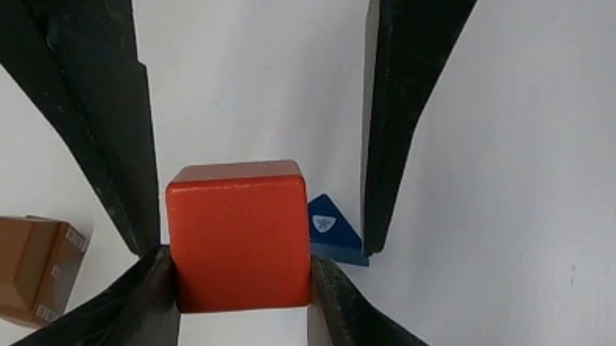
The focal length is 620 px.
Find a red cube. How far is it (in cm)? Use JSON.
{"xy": [239, 223], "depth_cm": 13.1}
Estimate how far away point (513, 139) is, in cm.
35.9
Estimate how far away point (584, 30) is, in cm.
38.3
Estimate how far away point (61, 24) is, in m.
0.11
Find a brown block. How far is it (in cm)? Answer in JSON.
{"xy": [13, 250], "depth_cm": 32.1}
